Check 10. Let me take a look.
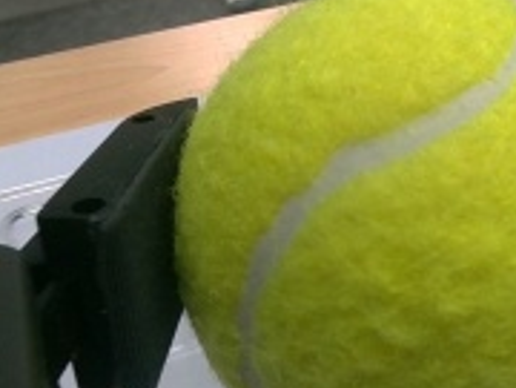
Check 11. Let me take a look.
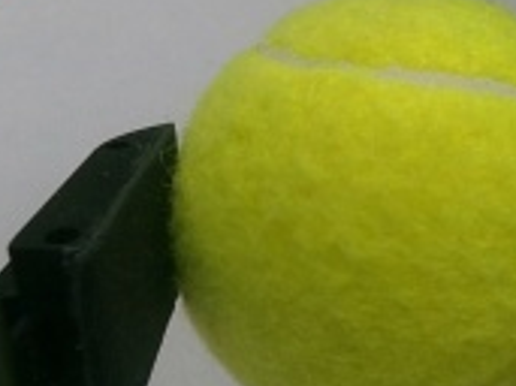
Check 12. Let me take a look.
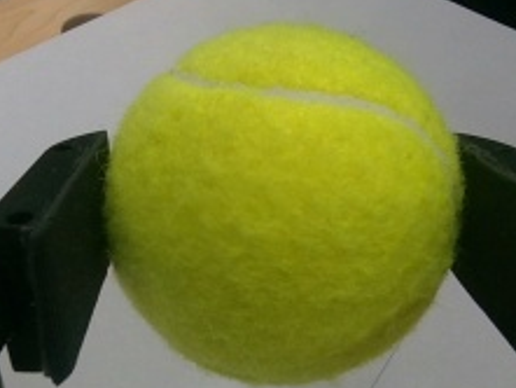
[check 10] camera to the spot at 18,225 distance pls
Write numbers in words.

nine inches

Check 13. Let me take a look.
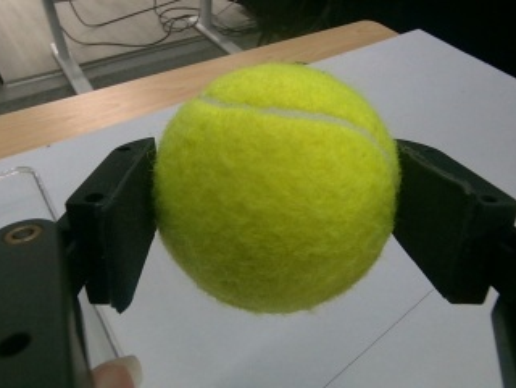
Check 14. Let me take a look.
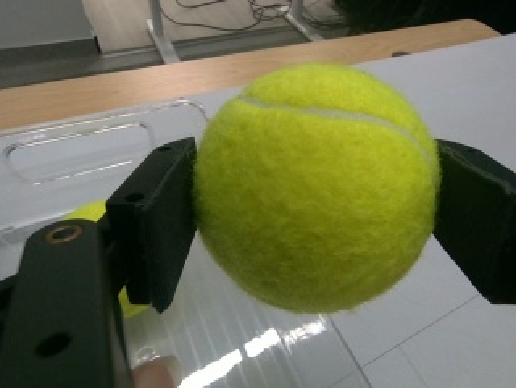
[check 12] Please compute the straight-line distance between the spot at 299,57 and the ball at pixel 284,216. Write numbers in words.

one inch

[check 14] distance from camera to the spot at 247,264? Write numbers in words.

four inches

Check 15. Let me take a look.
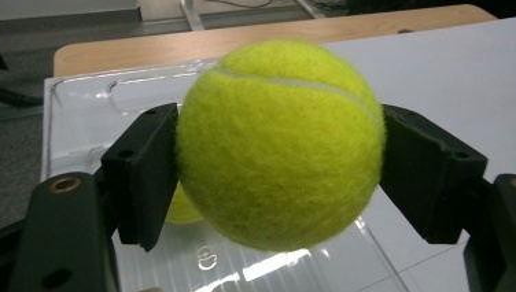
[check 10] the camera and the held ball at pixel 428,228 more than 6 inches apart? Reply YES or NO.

NO

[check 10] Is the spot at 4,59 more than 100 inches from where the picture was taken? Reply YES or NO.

NO

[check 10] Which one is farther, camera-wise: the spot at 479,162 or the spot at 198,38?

the spot at 198,38

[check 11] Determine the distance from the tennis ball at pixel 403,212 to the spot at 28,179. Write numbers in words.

eight inches

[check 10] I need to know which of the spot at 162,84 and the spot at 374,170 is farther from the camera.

the spot at 162,84

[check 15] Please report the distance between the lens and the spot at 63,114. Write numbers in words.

nine inches

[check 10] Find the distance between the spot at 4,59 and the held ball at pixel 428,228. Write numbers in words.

sixty-three inches

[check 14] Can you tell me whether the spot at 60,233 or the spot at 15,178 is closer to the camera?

the spot at 60,233

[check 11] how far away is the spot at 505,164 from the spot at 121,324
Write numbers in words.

two inches

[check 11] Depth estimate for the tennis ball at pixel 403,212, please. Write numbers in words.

three inches

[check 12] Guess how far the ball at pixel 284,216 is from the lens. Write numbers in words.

three inches

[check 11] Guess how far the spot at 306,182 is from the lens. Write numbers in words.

three inches

